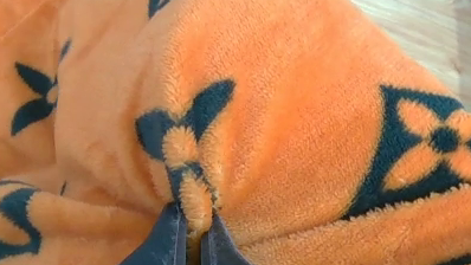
Tell me the along-axis distance from the gripper's tips to the cloth at [144, 56]. Tell me briefly.
=> Estimated 0.038 meters.
Compute the lateral displacement of the cloth at [144, 56] from the center of the fingertips. Tell me briefly.
=> Roughly 0.017 meters left for the cloth at [144, 56].
